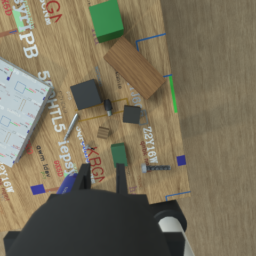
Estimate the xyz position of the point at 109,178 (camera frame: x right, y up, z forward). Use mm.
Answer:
(-47, -123, 442)

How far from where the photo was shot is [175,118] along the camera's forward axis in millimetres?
417

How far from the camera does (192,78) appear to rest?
1039 millimetres

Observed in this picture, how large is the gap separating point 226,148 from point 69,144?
1020 millimetres

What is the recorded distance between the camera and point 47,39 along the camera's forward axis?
1.199 ft

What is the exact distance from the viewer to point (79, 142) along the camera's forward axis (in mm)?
418

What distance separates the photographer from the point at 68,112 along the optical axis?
15.79 inches

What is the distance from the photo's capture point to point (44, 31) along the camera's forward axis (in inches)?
14.25

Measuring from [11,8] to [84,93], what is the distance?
225 mm

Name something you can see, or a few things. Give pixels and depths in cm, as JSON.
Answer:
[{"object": "plug", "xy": [108, 107], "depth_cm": 38.7}, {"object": "bolt", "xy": [89, 147], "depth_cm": 41.4}, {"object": "block", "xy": [103, 132], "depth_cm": 39.8}, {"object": "cube", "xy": [87, 94], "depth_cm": 34.7}]

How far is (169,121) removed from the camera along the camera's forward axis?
418 mm

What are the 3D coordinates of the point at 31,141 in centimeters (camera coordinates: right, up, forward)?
(-22.4, -3.2, 41.1)

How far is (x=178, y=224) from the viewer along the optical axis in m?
0.432

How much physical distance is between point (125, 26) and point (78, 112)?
203mm

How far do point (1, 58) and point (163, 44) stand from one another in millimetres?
337
